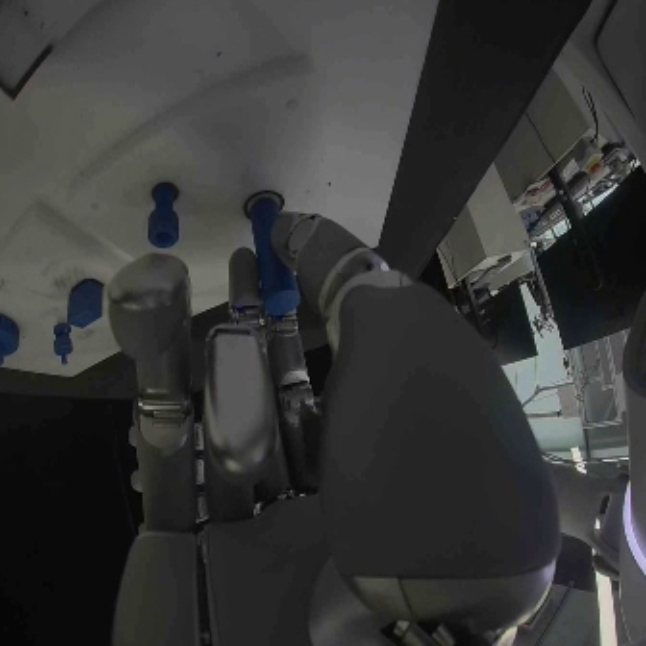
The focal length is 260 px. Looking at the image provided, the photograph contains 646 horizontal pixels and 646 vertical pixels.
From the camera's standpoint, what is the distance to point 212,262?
0.548ft

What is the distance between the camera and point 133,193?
92 millimetres

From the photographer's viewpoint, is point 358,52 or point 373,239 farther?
point 373,239

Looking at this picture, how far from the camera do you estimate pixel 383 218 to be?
0.660ft

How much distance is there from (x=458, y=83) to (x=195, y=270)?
0.599ft

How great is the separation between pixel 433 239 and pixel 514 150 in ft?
2.919

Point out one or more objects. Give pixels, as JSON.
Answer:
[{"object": "blue peg", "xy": [273, 266]}]

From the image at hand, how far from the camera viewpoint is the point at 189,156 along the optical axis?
0.090 metres

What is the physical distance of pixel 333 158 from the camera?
0.417 ft

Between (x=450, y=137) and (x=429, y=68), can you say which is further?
(x=450, y=137)

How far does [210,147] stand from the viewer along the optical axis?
0.091 meters

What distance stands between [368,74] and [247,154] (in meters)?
0.058

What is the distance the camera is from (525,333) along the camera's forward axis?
118.0 cm

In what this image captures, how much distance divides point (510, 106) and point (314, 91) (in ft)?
0.421

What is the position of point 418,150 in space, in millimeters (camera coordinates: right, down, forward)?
(57, -86, 140)

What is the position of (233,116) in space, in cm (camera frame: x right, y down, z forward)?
(-3.4, -6.3, 8.4)

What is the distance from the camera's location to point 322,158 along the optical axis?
0.397ft

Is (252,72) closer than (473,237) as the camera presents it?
Yes
